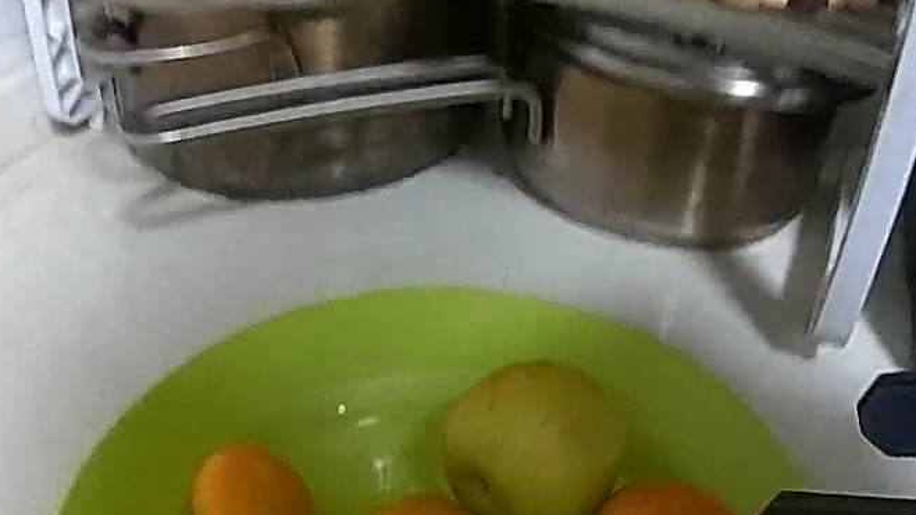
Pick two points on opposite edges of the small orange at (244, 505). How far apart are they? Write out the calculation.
Real size ≈ 3.3 cm
Opposite edges: (191, 505), (313, 505)
Apparent size = 313 - 191 = 122 px
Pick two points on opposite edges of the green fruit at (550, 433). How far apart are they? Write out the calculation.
Real size ≈ 4.9 cm
Opposite edges: (465, 509), (604, 387)
Apparent size = sqrt((604 - 465)^2 + (509 - 387)^2) = 185 px
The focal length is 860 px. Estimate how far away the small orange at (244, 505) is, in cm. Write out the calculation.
Depth = focal length * real size / apparent size = 860 * 3.3 / 122 = 23.3 cm
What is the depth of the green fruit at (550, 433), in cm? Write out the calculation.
Depth = focal length * real size / apparent size = 860 * 4.9 / 185 = 22.8 cm
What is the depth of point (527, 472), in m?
0.217
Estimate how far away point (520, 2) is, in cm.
34.0
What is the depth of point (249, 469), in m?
0.223
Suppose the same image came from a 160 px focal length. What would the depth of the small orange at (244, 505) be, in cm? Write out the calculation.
Depth = focal length * real size / apparent size = 160 * 3.3 / 122 = 4.3 cm
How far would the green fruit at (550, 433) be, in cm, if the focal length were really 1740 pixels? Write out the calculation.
Depth = focal length * real size / apparent size = 1740 * 4.9 / 185 = 46.1 cm
